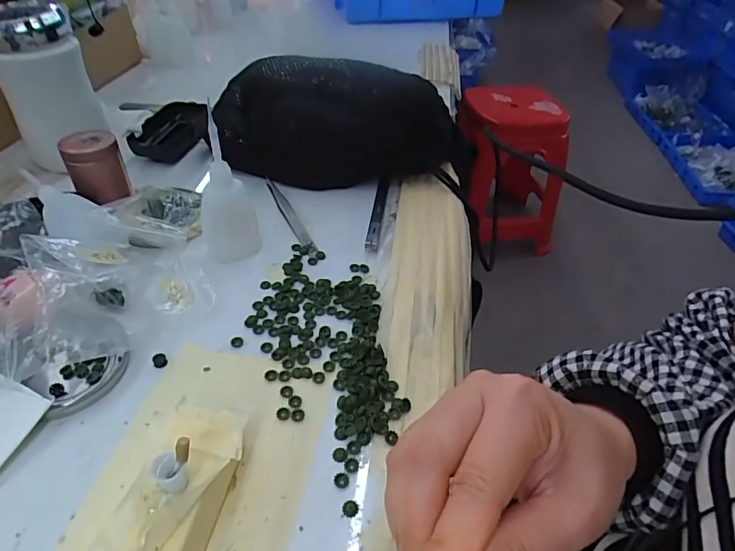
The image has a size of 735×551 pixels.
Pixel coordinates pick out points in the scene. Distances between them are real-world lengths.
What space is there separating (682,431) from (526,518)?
0.356ft

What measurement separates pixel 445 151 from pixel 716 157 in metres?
2.28

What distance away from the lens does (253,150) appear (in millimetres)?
483

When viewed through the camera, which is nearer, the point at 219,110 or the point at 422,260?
the point at 422,260

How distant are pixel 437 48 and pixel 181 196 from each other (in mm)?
571

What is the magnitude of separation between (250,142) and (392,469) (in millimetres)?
381

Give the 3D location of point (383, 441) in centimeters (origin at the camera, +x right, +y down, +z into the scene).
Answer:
(0.9, 9.7, 27.4)

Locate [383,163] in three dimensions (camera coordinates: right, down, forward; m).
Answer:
(0.017, -0.118, 0.491)

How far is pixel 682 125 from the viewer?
2.39 meters

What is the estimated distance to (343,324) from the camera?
1.113 ft

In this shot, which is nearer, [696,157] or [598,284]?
[598,284]

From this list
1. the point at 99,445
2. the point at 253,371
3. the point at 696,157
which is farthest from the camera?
the point at 696,157

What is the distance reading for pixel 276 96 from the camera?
43.9 centimetres

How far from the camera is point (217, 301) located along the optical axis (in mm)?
342

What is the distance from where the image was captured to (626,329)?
5.207 feet

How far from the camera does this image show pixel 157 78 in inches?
29.13

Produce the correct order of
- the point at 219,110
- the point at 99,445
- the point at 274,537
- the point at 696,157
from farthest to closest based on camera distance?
the point at 696,157 > the point at 219,110 > the point at 99,445 > the point at 274,537

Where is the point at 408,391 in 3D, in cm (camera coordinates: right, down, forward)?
(2.6, 7.4, 29.9)

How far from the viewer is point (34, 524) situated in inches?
9.20

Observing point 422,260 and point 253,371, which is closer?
point 253,371

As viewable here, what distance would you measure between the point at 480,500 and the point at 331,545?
4.34 inches

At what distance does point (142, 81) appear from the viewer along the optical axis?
738 mm

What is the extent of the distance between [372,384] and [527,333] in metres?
1.45
